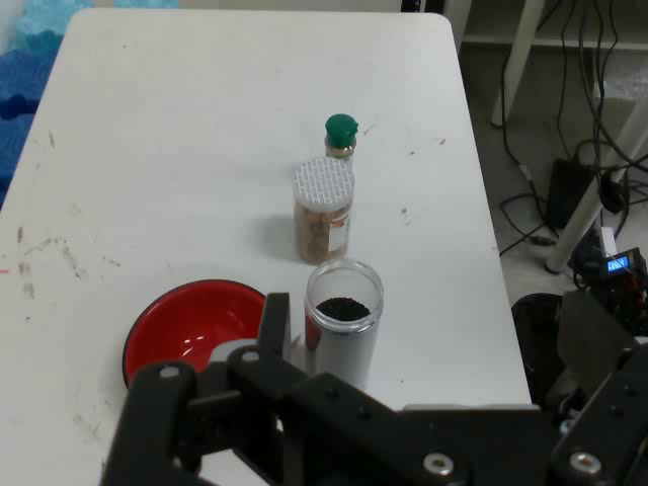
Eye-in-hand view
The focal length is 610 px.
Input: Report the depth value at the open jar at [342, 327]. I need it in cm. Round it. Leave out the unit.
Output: 47
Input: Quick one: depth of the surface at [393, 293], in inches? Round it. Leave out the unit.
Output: 27
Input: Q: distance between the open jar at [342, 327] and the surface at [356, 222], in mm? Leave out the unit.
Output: 292
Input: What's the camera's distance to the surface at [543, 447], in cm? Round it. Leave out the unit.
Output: 11
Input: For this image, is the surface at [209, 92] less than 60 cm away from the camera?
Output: No.
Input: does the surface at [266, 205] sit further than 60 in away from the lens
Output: No.
